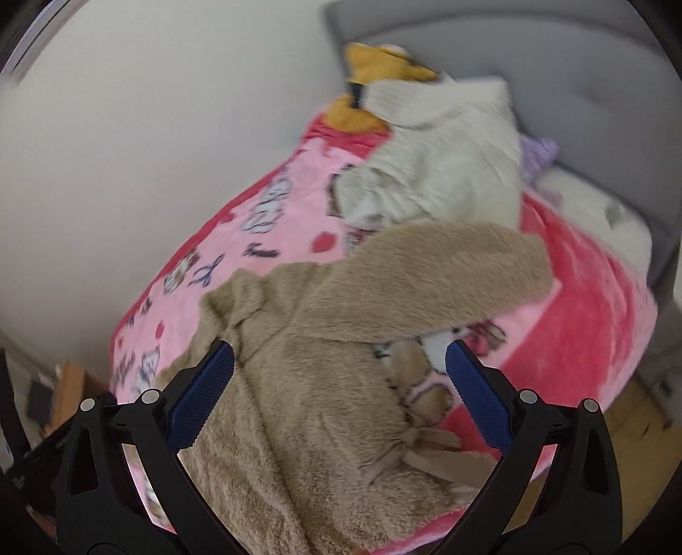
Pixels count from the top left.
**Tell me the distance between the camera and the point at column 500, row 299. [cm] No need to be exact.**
35

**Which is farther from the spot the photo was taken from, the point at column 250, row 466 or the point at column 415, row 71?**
point at column 415, row 71

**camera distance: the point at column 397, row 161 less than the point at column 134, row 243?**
Yes

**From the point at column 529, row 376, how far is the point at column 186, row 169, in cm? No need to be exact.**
142

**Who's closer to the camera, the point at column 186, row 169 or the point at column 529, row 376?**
point at column 529, row 376

